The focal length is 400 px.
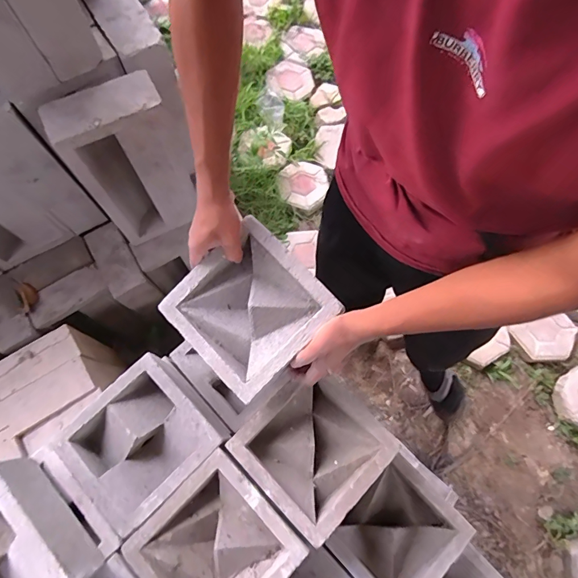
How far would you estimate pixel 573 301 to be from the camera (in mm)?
347

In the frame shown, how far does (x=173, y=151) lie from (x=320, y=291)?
0.50 m

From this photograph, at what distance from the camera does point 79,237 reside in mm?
1056

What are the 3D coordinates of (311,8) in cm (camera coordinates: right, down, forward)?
(9.8, -122.9, 175.2)

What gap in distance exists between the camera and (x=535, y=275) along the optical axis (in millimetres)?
373

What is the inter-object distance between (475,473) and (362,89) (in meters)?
1.32

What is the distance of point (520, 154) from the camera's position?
0.829 ft

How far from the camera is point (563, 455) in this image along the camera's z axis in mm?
1244

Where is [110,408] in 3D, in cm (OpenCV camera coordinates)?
(-29.1, 19.5, 65.3)

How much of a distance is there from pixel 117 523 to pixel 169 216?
2.224 ft

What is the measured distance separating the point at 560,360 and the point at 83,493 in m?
1.39

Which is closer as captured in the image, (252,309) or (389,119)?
(389,119)

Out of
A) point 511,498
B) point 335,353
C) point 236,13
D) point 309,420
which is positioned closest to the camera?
point 236,13

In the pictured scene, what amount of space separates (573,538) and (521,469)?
209 millimetres

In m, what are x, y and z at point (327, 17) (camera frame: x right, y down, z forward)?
(0.028, -0.196, 0.289)

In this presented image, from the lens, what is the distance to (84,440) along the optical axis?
68.3 centimetres

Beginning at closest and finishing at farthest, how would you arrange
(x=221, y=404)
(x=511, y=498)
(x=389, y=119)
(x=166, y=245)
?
1. (x=389, y=119)
2. (x=221, y=404)
3. (x=166, y=245)
4. (x=511, y=498)

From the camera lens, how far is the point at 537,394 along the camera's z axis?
129.2 centimetres

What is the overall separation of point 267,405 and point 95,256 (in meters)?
0.67

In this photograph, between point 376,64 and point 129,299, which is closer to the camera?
point 376,64

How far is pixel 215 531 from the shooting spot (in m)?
0.63

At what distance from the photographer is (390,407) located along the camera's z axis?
1.32m
